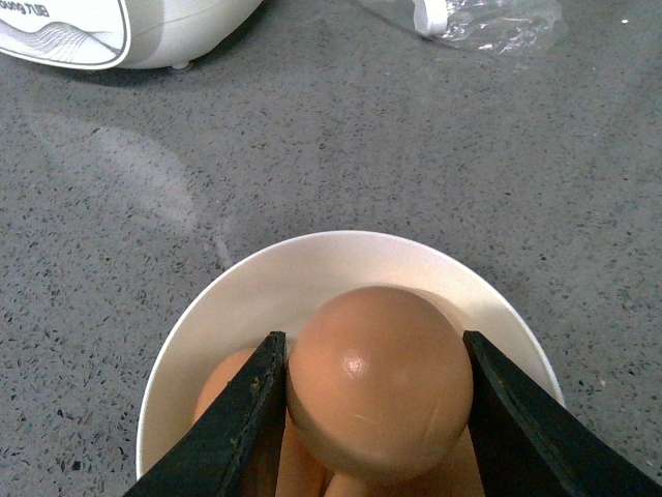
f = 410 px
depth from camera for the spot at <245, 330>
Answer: I'd estimate 5.7 inches.
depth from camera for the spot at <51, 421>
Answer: I'd estimate 6.2 inches.
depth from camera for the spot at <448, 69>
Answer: I'd estimate 11.6 inches.
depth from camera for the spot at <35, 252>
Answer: I'd estimate 8.0 inches.
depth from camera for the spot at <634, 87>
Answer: I'd estimate 11.0 inches.
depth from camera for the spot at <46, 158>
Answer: I'd estimate 9.6 inches.
